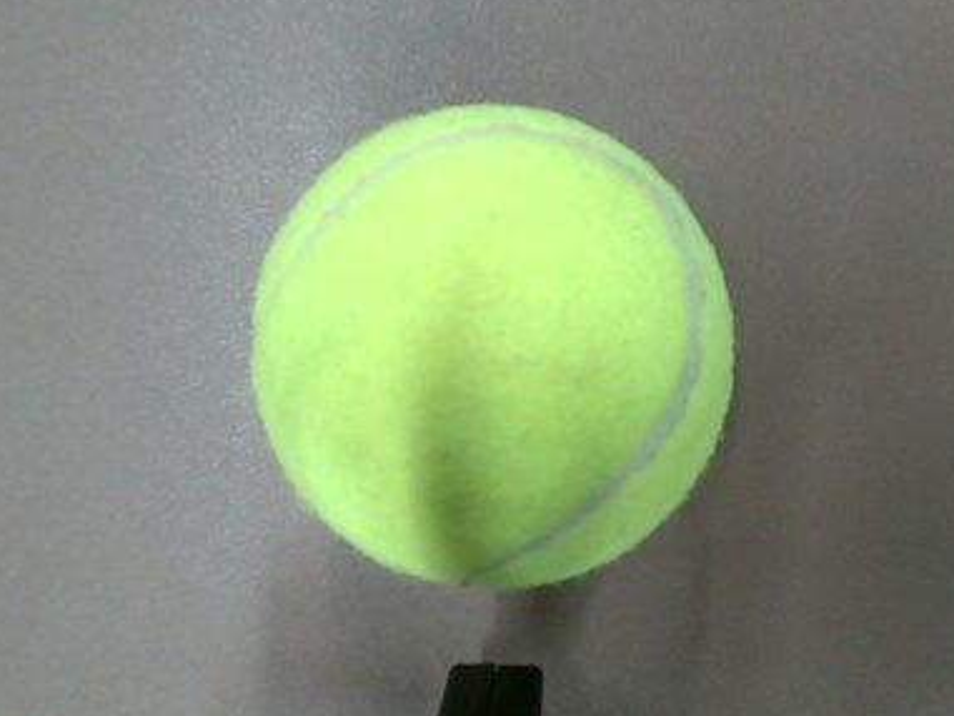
Operator: how wide the yellow-green tennis ball is? No need to be exact.
Robot: Around 2 inches, I'd say.
